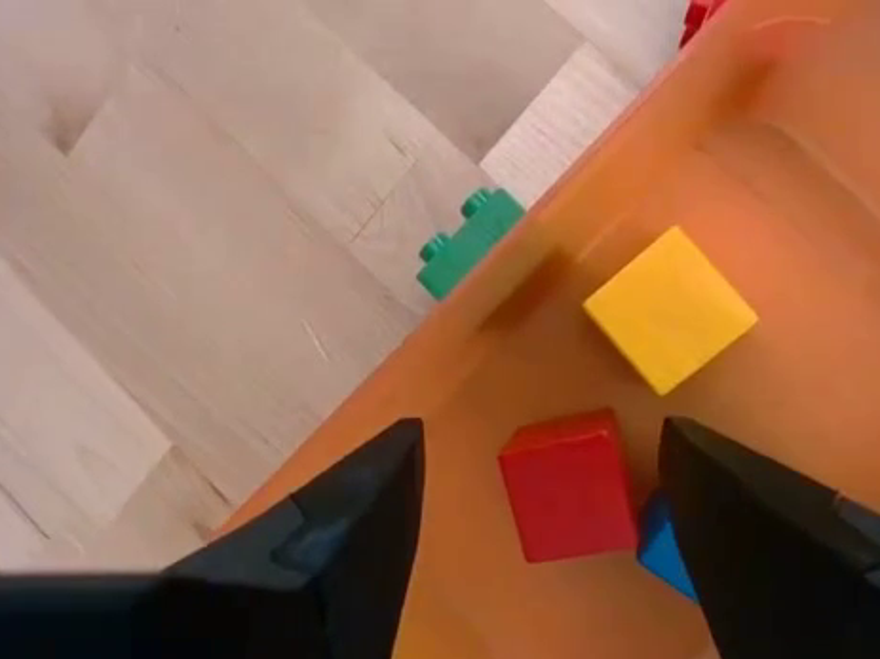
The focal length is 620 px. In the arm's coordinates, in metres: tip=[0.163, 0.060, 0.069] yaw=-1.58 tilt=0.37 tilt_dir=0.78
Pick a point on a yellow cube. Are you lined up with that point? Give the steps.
Yellow cube: at (668, 308)
Where the gripper would land: (599, 379)
Offset right in the picture: about 0.019 m
Offset up in the picture: about 0.023 m
Picture right, in the arm's axes = (cos(yaw), sin(yaw)) = (cos(-1.58), sin(-1.58)) = (-0.009, -1.000)
Picture up, in the arm's axes = (-sin(yaw), cos(yaw)) = (1.000, -0.009)
Move = offset right * picture right + offset up * picture up = 0.019 * (-0.009, -1.000) + 0.023 * (1.000, -0.009) = (0.023, -0.019) m
Target = tip + move = (0.163, 0.060) + (0.023, -0.019) = (0.186, 0.041) m
Length of the move = sqrt(0.023^2 + (-0.019)^2) = 0.030 m
Lined up (within 0.02 m)? 0.030 >= 0.02, so no
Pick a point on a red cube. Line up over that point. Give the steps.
Red cube: at (567, 483)
Where the gripper would land: (599, 379)
Offset right in the picture: about -0.005 m
Offset up in the picture: about -0.021 m
Picture right, in the arm's axes = (cos(yaw), sin(yaw)) = (cos(-1.58), sin(-1.58)) = (-0.009, -1.000)
Picture up, in the arm's axes = (-sin(yaw), cos(yaw)) = (1.000, -0.009)
Move = offset right * picture right + offset up * picture up = -0.005 * (-0.009, -1.000) + (-0.021) * (1.000, -0.009) = (-0.021, 0.005) m
Target = tip + move = (0.163, 0.060) + (-0.021, 0.005) = (0.142, 0.065) m
Length of the move = sqrt((-0.021)^2 + 0.005^2) = 0.022 m
Lined up to begin with (within 0.02 m)? 0.022 >= 0.02, so no
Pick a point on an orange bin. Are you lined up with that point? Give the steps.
Orange bin: at (877, 249)
Where the gripper would land: (599, 379)
Offset right in the picture: about 0.073 m
Offset up in the picture: about 0.038 m
Picture right, in the arm's axes = (cos(yaw), sin(yaw)) = (cos(-1.58), sin(-1.58)) = (-0.009, -1.000)
Picture up, in the arm's axes = (-sin(yaw), cos(yaw)) = (1.000, -0.009)
Move = offset right * picture right + offset up * picture up = 0.073 * (-0.009, -1.000) + 0.038 * (1.000, -0.009) = (0.037, -0.073) m
Target = tip + move = (0.163, 0.060) + (0.037, -0.073) = (0.200, -0.013) m
Length of the move = sqrt(0.037^2 + (-0.073)^2) = 0.082 m
Lined up (within 0.02 m)? 0.082 >= 0.02, so no
